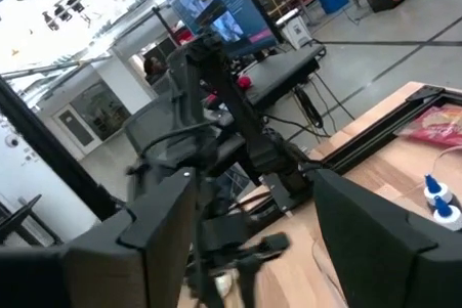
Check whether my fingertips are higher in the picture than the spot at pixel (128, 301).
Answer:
Yes
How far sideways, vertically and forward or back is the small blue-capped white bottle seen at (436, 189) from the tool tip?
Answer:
Right: 0.250 metres / down: 0.163 metres / forward: 0.260 metres
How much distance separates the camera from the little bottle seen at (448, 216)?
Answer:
0.374 metres
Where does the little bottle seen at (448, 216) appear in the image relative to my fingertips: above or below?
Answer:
Below
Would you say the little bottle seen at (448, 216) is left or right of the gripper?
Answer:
Right
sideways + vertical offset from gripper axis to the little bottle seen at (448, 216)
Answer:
Right: 0.241 metres / down: 0.173 metres
